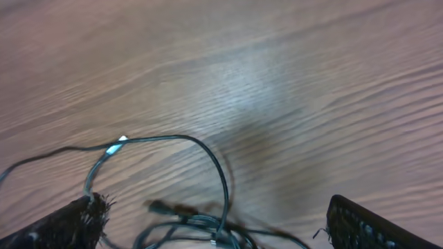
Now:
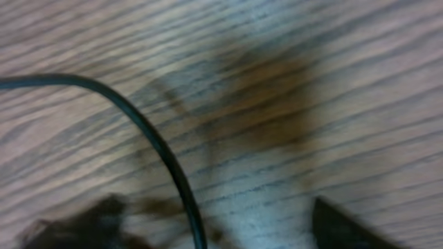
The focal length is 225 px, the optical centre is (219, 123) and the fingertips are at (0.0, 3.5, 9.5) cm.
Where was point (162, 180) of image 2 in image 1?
[208, 177]
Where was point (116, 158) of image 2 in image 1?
[189, 168]
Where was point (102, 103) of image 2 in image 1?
[187, 145]
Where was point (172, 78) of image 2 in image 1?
[215, 136]
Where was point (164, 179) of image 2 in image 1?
[209, 177]
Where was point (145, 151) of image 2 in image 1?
[202, 165]
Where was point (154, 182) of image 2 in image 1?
[204, 179]
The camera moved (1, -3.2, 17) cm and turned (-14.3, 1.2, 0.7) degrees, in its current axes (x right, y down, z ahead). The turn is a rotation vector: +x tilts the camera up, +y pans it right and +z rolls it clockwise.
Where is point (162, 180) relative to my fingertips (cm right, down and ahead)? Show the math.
In image 1: (208, 177)
Lens distortion: small
Corrected for the turn = (208, 177) rotated by (14.3, -1.2, -0.7) degrees = (204, 120)
Disparity in y = 120 − 180 = -60 px
Pixels from centre = 120 − 123 = -3 px
Depth = (focal length × move down − pixels from centre × move ahead) ÷ disparity = (225 × (-3.2) − (-3) × 17) ÷ (-60) = (-720 − (-51)) ÷ (-60) = -669 ÷ (-60) = 11.2 cm
Right of the camera = (x − centre x) × depth ÷ focal length = (162 − 219) × 11.2 ÷ 225 = -2.8 cm
Down from the camera = (y − centre y) × depth ÷ focal length = (180 − 123) × 11.2 ÷ 225 = 2.8 cm
Offset = (right, down, depth) − fingertips = (-2.8, 2.8, 11.2) − (0.0, 3.5, 9.5) = (-2.8, -0.7, 1.7) cm
Between the fingers? no
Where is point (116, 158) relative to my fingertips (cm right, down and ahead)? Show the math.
In image 1: (189, 168)
Lens distortion: small
Corrected for the turn = (189, 168) rotated by (14.3, -1.2, -0.7) degrees = (185, 112)
Disparity in x = 185 − 116 = 69 px
Pixels from centre = 185 − 219 = -34 px
Depth = (focal length × move right − pixels from centre × move ahead) ÷ disparity = (225 × 1 − (-34) × 17) ÷ 69 = (225 − (-578)) ÷ 69 = 803 ÷ 69 = 11.6 cm
Right of the camera = (x − centre x) × depth ÷ focal length = (116 − 219) × 11.6 ÷ 225 = -5.3 cm
Down from the camera = (y − centre y) × depth ÷ focal length = (158 − 123) × 11.6 ÷ 225 = 1.8 cm
Offset = (right, down, depth) − fingertips = (-5.3, 1.8, 11.6) − (0.0, 3.5, 9.5) = (-5.3, -1.7, 2.1) cm
Between the fingers? no
